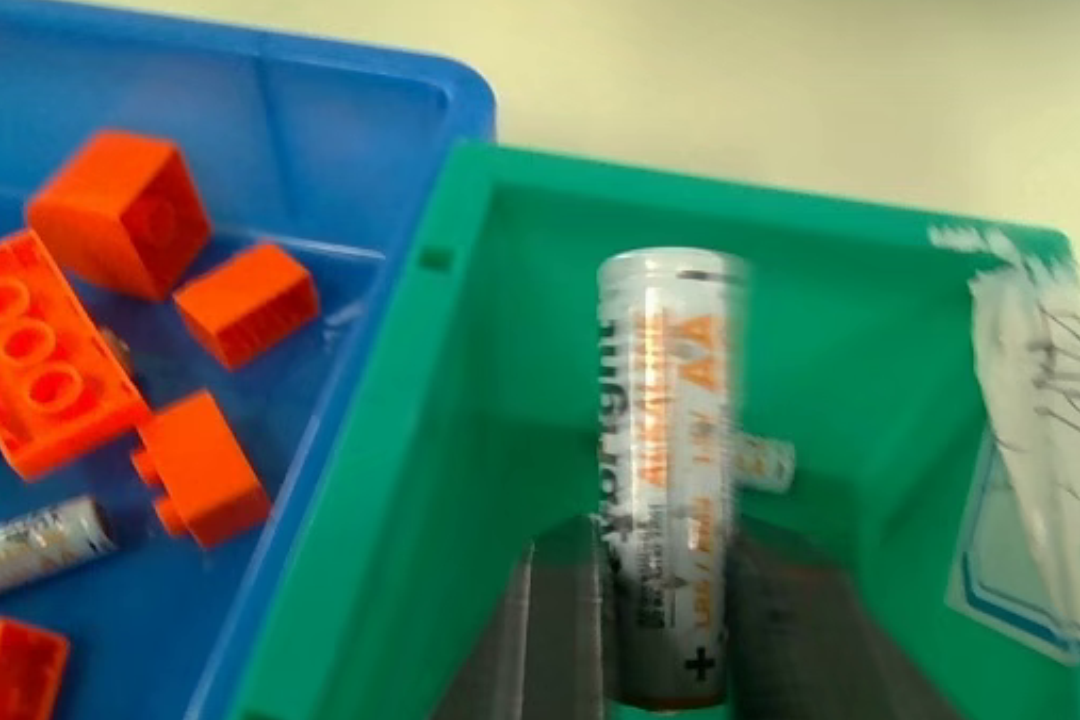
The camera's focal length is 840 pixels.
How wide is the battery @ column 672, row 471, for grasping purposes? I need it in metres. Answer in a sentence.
It measures about 0.014 m.
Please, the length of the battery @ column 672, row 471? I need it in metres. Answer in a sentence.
My estimate is 0.048 m.
